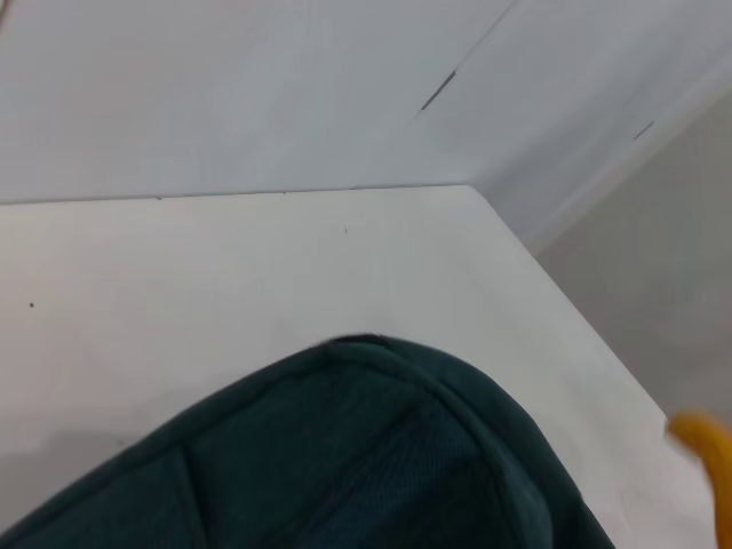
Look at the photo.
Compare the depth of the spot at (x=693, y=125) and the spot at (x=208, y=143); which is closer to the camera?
the spot at (x=208, y=143)

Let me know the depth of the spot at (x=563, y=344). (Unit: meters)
0.76 meters

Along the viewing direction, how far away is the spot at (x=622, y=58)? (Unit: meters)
0.78 meters

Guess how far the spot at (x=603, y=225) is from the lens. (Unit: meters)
1.50 meters

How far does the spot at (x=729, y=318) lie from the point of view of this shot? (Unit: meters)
1.45 meters

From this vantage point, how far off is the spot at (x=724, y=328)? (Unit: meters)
1.45 meters

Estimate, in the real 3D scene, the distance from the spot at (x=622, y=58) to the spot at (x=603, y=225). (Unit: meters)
0.77 meters

